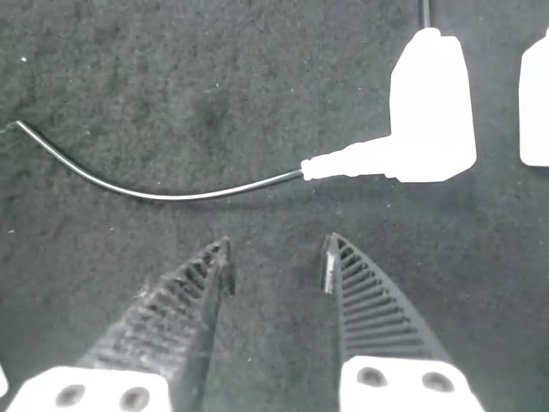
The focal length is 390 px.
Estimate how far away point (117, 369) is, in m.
0.076
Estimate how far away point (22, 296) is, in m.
0.159
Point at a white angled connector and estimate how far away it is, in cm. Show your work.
Position in the image: (534, 72)
Edges: (533, 45), (533, 165)
Span in the image = 165 - 45 = 120 px
Real span ≈ 4.9 cm
Distance from the camera = focal length * real span / span in the image = 390 * 4.9 / 120 = 15.9 cm
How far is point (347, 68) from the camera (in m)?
0.164
